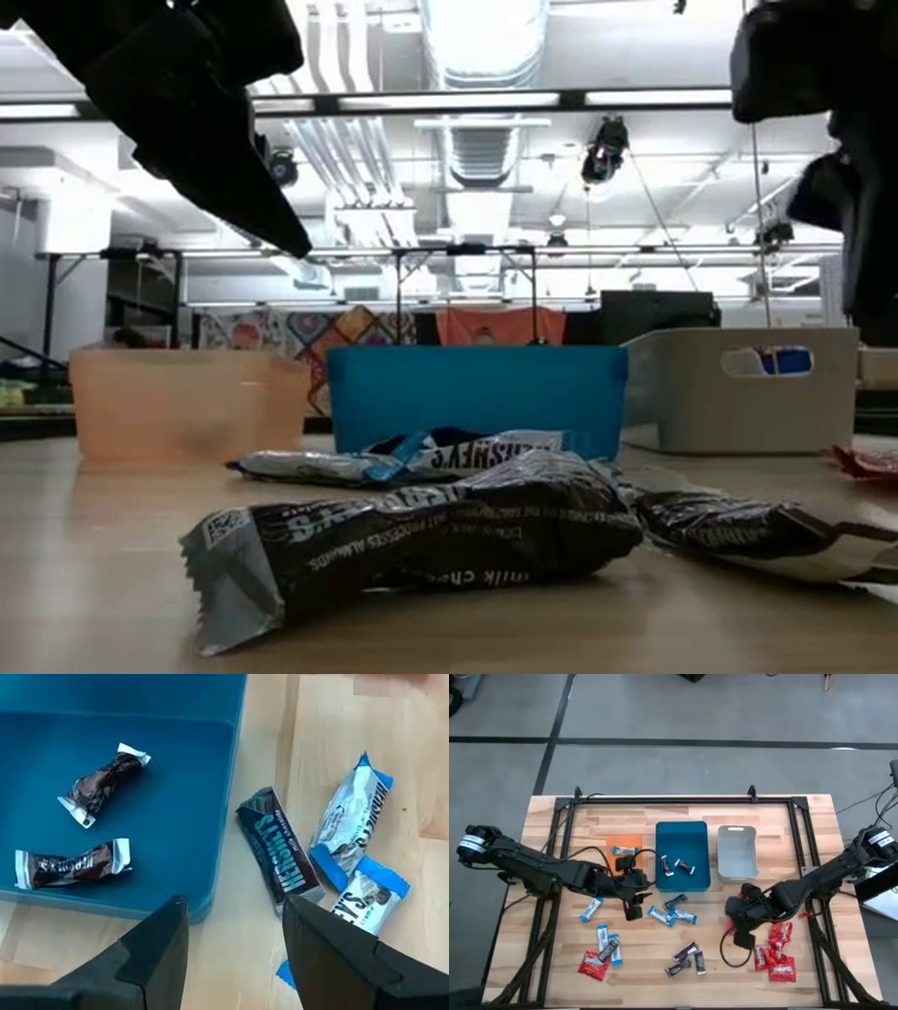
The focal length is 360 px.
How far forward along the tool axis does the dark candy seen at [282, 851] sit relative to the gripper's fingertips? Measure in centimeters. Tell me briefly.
11.6 cm.

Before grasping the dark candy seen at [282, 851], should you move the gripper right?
yes

